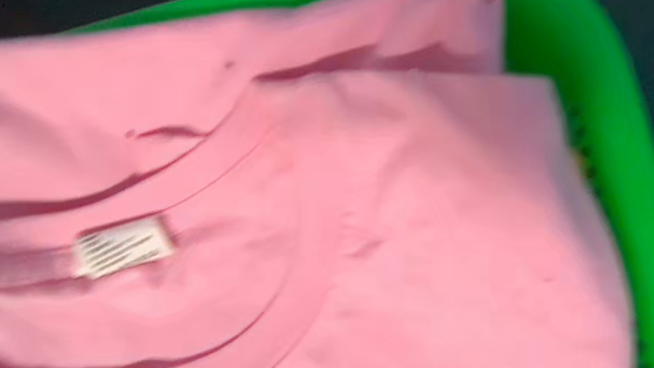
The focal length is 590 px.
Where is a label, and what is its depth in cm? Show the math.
Pixel: (130, 244)
Edge pixels: (75, 261), (166, 232)
Apparent size = sqrt((166 - 75)**2 + (261 - 232)**2) = 96 px
Physical size ~ 3.5 cm
Distance from the camera = focal length * physical size / apparent size = 590 * 3.5 / 96 = 21.5 cm
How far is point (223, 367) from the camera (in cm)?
21.3
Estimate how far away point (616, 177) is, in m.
0.19
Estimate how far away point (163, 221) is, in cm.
21.2
